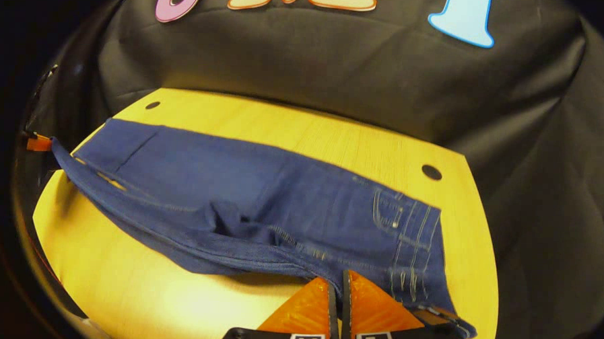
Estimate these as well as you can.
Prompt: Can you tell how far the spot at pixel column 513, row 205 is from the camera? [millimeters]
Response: About 505 millimeters.

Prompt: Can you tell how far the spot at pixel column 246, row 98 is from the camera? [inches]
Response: About 24.9 inches.

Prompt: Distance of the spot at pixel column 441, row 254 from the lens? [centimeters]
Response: About 27.2 centimeters.

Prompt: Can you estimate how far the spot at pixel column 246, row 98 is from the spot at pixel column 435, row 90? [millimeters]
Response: About 537 millimeters.

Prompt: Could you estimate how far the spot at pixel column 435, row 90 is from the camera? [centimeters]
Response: About 43.0 centimeters.

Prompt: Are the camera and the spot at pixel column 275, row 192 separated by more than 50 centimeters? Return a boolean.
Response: False

